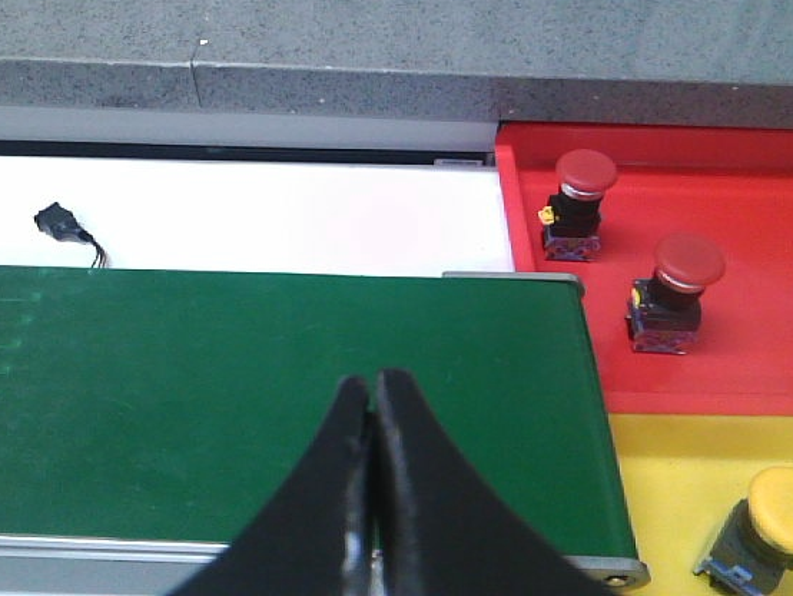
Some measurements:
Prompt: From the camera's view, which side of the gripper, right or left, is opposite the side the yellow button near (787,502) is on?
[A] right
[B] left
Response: [B] left

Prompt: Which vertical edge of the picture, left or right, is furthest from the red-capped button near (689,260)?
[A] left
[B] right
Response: [A] left

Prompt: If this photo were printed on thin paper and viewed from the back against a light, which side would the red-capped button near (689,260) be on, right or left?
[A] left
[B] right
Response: [A] left

